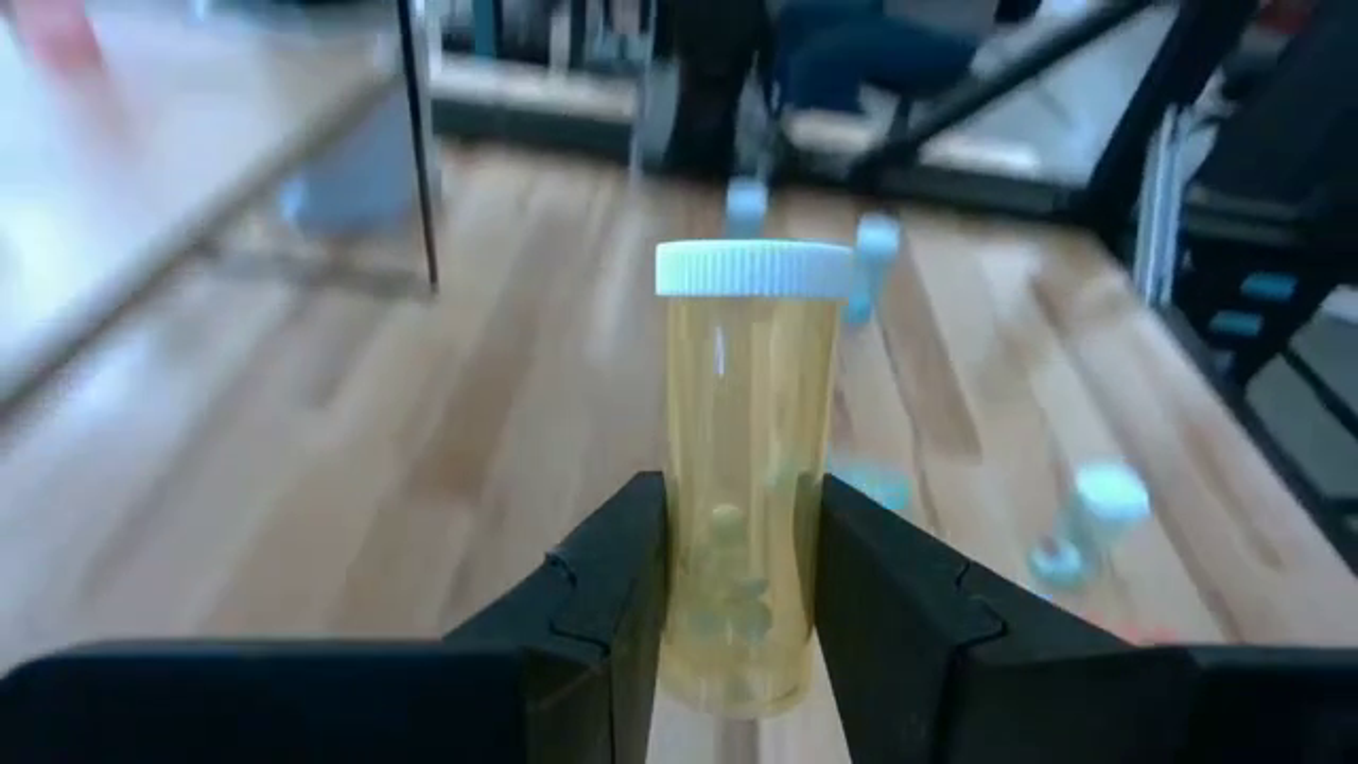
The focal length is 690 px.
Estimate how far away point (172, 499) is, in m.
0.305
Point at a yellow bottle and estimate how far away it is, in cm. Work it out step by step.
Position in the image: (743, 467)
Endpoints: (723, 715), (755, 239)
Size in pixels = √((755 − 723)² + (715 − 239)²) = 477 px
Physical size ≈ 6.6 cm
Depth = focal length × physical size ÷ size in pixels = 690 × 6.6 ÷ 477 = 9.5 cm
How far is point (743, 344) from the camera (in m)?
0.089
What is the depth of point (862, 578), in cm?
8.0
